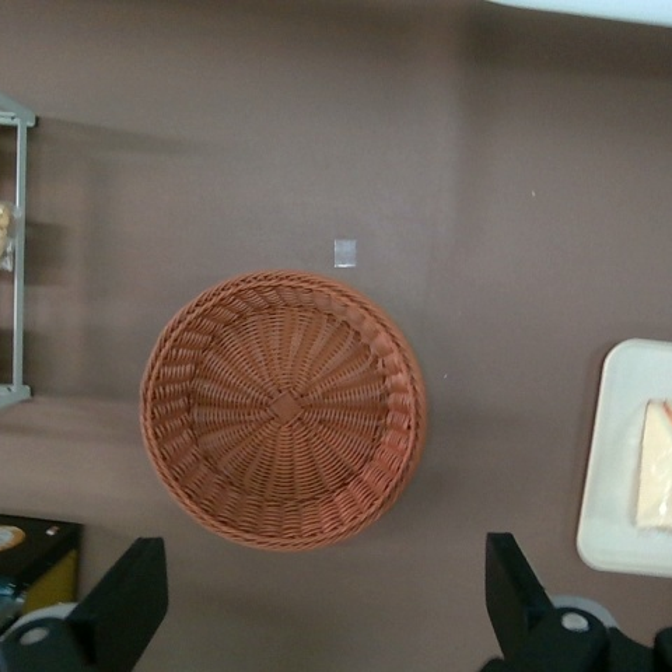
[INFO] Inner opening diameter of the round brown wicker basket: 27.5 cm
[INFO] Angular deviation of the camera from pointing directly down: 5 degrees
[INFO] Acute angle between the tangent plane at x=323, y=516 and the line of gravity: 37 degrees
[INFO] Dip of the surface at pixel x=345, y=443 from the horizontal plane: 2 degrees
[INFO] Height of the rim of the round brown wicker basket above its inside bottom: 4.6 cm
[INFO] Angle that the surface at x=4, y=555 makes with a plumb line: 1 degree
